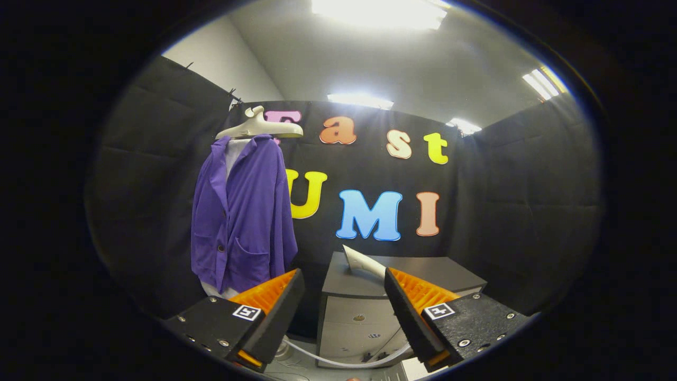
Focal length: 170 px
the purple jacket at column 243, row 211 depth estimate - 40.6 cm
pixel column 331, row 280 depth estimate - 41.8 cm
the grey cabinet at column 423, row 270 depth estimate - 50.4 cm
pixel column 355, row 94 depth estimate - 240.5 cm
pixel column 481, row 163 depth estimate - 89.3 cm
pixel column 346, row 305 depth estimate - 34.9 cm
